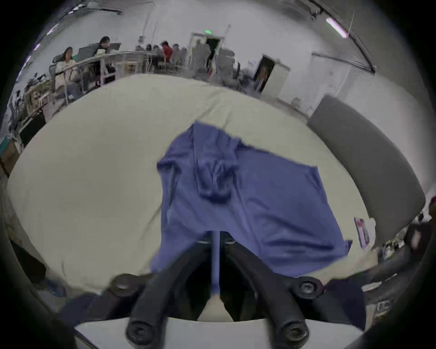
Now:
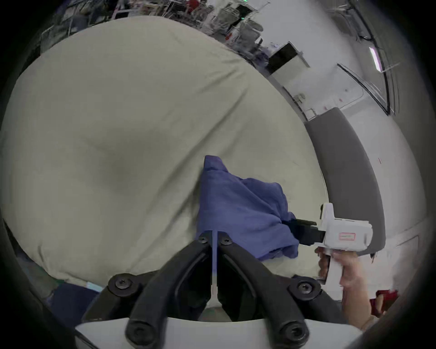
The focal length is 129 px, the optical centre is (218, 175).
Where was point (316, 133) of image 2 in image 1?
[319, 127]
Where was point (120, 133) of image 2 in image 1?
[127, 173]
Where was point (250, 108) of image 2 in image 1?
[236, 128]
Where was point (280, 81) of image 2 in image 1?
[273, 94]
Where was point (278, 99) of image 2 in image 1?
[268, 111]
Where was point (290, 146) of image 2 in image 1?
[290, 148]
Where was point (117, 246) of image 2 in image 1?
[127, 253]
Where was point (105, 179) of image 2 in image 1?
[118, 204]
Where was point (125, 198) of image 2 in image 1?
[133, 216]
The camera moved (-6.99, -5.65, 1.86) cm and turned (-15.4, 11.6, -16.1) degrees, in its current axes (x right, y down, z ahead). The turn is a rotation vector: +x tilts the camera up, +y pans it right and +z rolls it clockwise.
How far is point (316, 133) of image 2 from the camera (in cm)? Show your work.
In image 1: (319, 127)
Lens distortion: too large to triangulate
Estimated depth ≈ 112.0 cm
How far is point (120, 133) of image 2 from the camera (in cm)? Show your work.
In image 1: (127, 173)
Lens distortion: too large to triangulate
Estimated depth ≈ 16.3 cm
